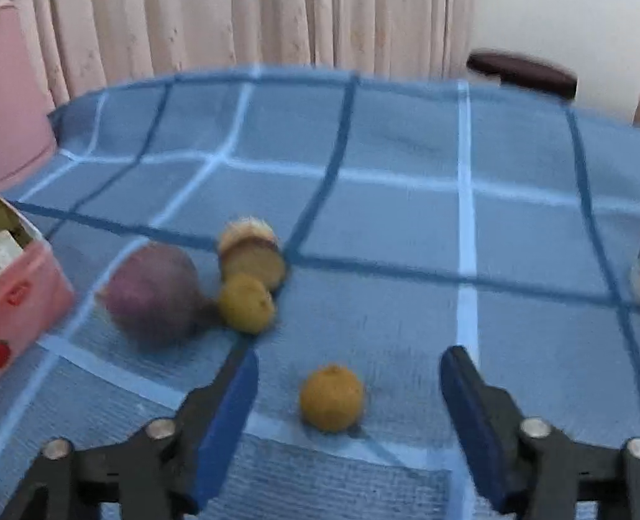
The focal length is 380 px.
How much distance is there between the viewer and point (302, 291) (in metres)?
0.204

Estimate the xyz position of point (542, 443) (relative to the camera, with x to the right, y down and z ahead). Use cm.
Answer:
(4.6, 3.9, 6.3)

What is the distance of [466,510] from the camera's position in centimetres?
11.0

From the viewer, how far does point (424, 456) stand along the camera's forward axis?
0.429 feet

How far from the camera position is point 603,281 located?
7.75 inches

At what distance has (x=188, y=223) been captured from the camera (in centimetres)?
25.4

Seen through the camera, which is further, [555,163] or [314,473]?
[555,163]

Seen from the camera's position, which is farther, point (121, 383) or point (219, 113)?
point (219, 113)

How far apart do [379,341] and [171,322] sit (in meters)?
0.096

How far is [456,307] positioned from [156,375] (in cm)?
15.4

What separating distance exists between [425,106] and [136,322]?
285 mm

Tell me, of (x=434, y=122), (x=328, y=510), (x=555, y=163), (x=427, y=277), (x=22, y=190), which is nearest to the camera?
(x=328, y=510)

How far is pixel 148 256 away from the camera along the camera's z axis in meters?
0.160

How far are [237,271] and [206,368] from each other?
0.163ft

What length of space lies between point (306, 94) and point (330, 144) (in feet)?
0.210

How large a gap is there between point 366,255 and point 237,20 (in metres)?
1.246

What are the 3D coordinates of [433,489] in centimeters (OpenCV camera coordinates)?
(4.1, 8.7, 12.0)

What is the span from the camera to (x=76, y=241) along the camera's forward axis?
9.79 inches

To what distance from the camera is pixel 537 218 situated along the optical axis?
243 mm

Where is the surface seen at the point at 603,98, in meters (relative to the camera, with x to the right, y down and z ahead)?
(1.697, -0.989, 1.680)

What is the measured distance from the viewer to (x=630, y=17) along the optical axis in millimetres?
1269

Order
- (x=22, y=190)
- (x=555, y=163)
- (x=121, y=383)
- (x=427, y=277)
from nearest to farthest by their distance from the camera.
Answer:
(x=121, y=383) → (x=427, y=277) → (x=555, y=163) → (x=22, y=190)

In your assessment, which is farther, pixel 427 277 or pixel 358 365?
pixel 427 277
